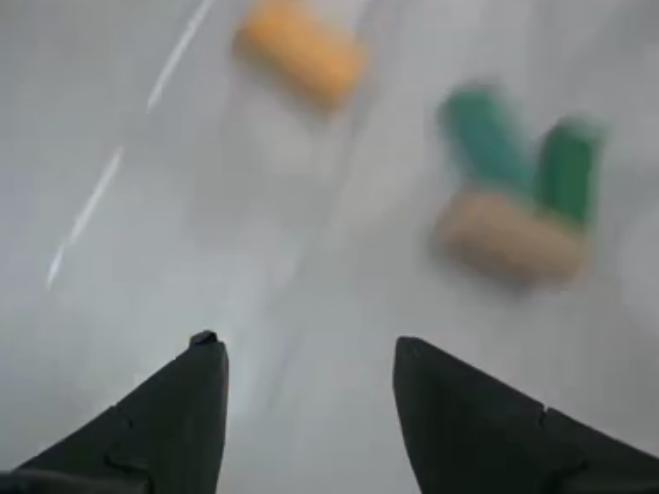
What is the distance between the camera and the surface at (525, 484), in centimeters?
6.5cm, roughly.

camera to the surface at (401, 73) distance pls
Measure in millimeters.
It's 334mm away.

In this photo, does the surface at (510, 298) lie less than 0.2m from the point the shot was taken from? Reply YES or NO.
NO

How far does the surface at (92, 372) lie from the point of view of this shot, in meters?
It's roughly 0.218m from the lens.

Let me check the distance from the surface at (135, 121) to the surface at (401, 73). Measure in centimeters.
Approximately 15.9cm.

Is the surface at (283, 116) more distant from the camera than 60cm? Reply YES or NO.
NO

